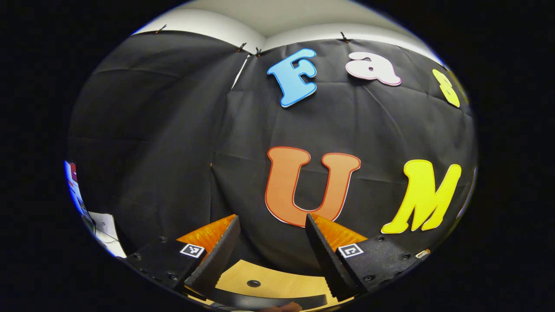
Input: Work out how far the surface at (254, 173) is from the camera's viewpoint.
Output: 47.0 cm
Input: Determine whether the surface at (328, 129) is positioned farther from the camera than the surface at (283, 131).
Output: no
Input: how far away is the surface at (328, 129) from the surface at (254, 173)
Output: 29.7 cm
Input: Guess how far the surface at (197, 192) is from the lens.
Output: 50.1 cm
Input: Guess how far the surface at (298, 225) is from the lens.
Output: 37.9 cm
